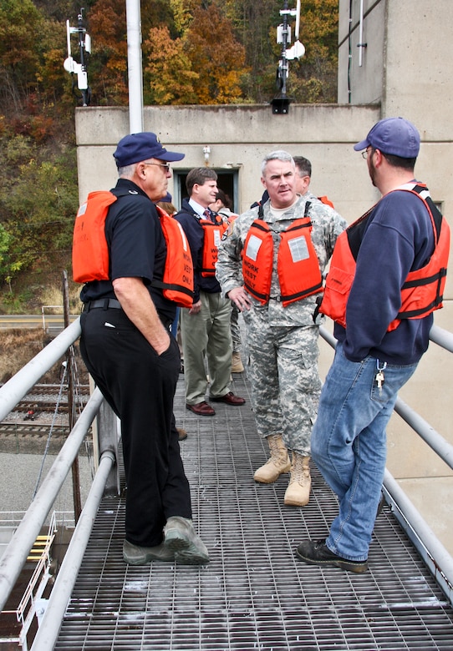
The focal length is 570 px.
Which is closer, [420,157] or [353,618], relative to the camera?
[353,618]

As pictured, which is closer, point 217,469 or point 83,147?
point 217,469

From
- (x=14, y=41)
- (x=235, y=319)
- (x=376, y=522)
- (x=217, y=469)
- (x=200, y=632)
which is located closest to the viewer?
(x=200, y=632)

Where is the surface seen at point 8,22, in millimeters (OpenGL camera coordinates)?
(-14784, 20630, -38500)

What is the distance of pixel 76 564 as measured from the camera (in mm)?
2283

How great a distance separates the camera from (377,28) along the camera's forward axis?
346 inches

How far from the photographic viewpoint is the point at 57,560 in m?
11.7

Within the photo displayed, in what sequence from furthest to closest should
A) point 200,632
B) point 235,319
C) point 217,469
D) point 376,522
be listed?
point 235,319, point 217,469, point 376,522, point 200,632

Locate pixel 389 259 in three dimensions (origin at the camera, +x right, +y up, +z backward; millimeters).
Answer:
(577, 233, -2014)

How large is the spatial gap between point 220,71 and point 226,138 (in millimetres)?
27790

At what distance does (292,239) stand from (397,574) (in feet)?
5.79

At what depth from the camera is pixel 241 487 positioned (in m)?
3.48

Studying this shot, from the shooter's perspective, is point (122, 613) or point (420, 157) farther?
point (420, 157)

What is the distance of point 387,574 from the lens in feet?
8.32

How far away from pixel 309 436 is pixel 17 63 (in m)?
44.7

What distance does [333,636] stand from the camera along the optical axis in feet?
7.15

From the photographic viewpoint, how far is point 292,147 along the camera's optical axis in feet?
29.3

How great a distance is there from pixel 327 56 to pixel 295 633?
41727 millimetres

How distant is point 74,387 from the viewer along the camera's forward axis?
252 inches

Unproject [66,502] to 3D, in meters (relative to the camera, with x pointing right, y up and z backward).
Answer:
(-5.03, -5.55, -17.81)

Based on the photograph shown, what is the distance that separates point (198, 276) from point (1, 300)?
3146cm

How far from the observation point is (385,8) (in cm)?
843

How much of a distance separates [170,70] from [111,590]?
3451 centimetres
